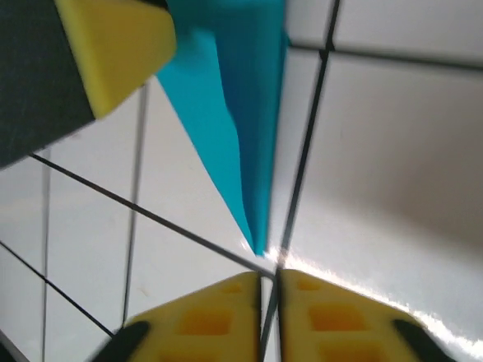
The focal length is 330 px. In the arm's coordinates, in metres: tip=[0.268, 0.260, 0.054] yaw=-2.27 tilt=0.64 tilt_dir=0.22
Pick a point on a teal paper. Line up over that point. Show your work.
Teal paper: pixel (222, 80)
Where the gripper would land: (327, 242)
Error right in the image ≈ -0.048 m
Error up in the image ≈ 0.069 m
Image right, in the arm's axes = (cos(yaw), sin(yaw)) = (cos(-2.27), sin(-2.27)) = (-0.644, -0.765)
Image up, in the arm's axes = (-sin(yaw), cos(yaw)) = (0.765, -0.644)
Move = error right × image right + error up × image up = -0.048 × (-0.644, -0.765) + 0.069 × (0.765, -0.644) = (0.084, -0.008) m
New position = tip + move = (0.268, 0.260) + (0.084, -0.008) = (0.352, 0.252) m
Distance to move = √(0.084² + (-0.008)²) = 0.084 m
Lined up before moving (within 0.02 m)? 0.084 ≥ 0.02, so no
